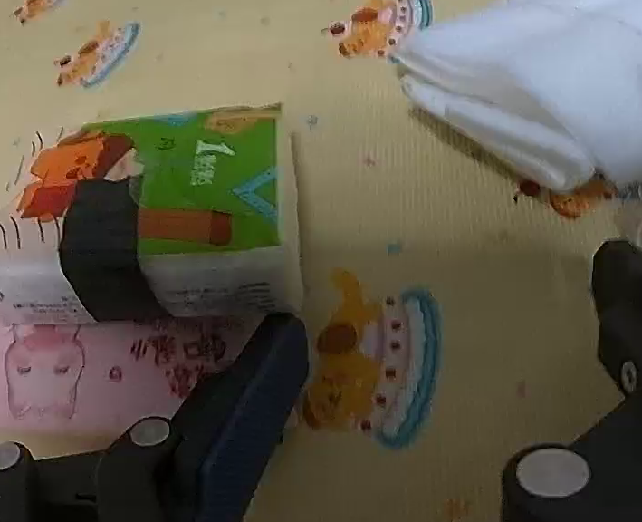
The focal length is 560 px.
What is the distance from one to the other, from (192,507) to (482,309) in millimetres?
80

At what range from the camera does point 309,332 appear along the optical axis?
0.436 feet

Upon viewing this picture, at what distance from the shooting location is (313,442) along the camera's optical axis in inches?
4.73

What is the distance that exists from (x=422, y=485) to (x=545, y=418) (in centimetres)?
3.0

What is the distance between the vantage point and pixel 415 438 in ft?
0.38

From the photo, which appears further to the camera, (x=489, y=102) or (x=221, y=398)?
(x=489, y=102)

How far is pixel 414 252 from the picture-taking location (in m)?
0.14

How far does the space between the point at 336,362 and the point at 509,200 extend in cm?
6.0

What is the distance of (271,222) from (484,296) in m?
0.05

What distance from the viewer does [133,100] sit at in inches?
7.33

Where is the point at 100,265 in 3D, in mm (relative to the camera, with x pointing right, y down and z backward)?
(-47, 2, -111)

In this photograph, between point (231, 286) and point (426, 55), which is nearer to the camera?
point (231, 286)

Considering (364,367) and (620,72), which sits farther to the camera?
(364,367)

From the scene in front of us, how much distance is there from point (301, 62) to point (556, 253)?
0.10 m

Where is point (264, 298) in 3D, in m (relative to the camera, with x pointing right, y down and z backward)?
(-0.012, 0.008, -0.115)

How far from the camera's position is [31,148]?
0.19 meters

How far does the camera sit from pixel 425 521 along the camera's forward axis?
0.11m

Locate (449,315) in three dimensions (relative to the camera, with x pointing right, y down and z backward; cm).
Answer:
(2.9, 1.3, -12.7)

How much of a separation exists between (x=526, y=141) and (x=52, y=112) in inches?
6.77

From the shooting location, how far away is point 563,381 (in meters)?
0.11

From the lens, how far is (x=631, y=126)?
0.10m
